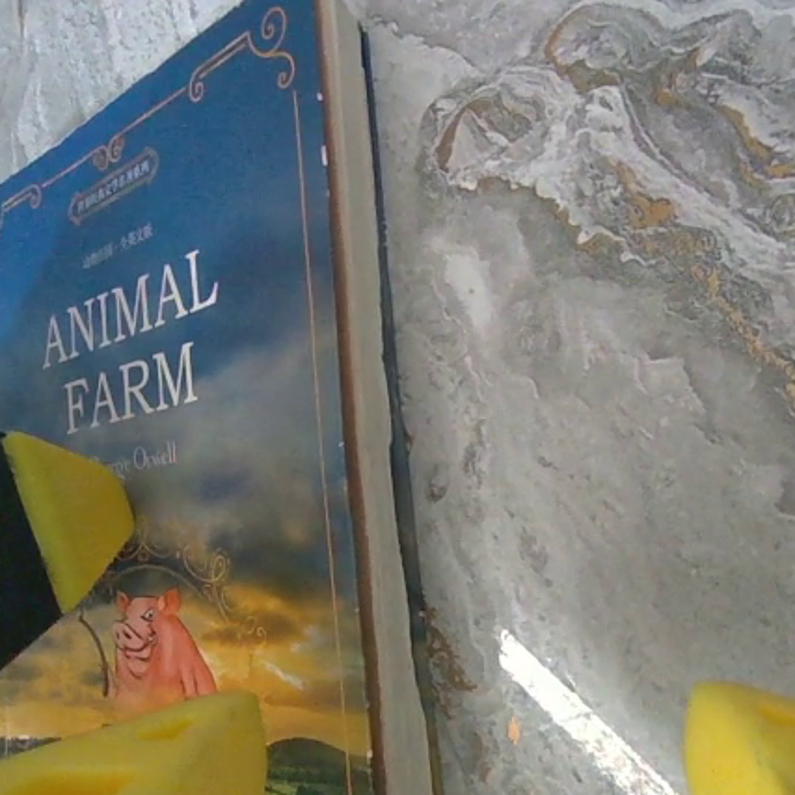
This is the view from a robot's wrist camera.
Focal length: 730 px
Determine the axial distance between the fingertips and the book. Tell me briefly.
Around 8.7 cm forward.
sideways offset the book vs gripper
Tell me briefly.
Maybe 6.4 cm left.
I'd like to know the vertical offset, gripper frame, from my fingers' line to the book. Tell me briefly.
The book is 3.4 cm up.
